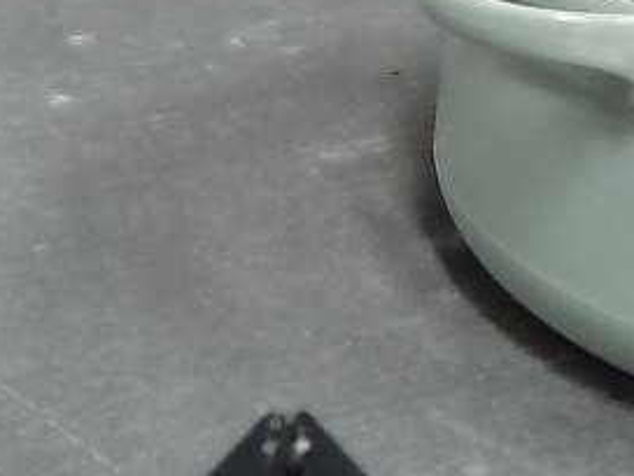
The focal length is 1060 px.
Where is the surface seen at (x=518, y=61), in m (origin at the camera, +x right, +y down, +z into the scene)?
(0.053, -0.046, 0.279)

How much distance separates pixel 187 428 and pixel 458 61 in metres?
0.13

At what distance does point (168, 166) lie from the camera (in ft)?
1.42

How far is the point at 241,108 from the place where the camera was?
479 mm

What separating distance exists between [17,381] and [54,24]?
30.2 cm

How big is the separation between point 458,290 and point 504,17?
13.5 centimetres

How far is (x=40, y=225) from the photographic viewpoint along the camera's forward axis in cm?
39.4

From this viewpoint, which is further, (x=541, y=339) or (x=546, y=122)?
(x=541, y=339)

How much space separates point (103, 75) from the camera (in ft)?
1.67

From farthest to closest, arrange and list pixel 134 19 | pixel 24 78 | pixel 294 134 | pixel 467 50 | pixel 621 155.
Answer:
pixel 134 19 → pixel 24 78 → pixel 294 134 → pixel 467 50 → pixel 621 155

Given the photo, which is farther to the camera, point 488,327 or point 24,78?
point 24,78

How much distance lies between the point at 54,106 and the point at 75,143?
0.04 m

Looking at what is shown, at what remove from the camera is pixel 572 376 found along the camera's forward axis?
32.0 cm

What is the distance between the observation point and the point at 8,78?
50.8 cm

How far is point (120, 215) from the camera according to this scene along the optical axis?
40.0 centimetres

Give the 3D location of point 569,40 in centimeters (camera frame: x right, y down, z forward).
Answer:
(5.6, -4.4, 23.8)

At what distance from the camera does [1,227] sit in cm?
39.2

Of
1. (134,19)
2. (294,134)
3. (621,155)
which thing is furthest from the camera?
(134,19)

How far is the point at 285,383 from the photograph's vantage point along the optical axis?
1.040ft

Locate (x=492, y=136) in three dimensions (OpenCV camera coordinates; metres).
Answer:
(0.050, -0.029, 0.303)

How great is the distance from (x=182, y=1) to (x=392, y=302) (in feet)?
1.01

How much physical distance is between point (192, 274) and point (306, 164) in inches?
3.52

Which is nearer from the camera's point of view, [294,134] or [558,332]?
[558,332]
